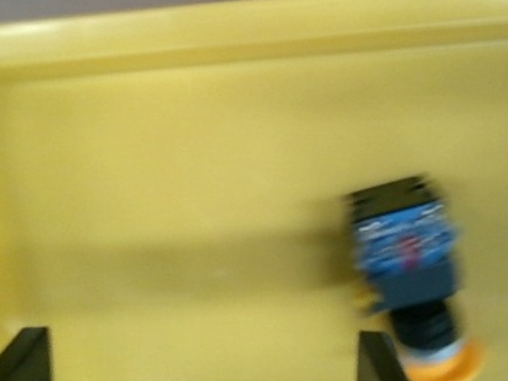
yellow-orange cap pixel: 446,371
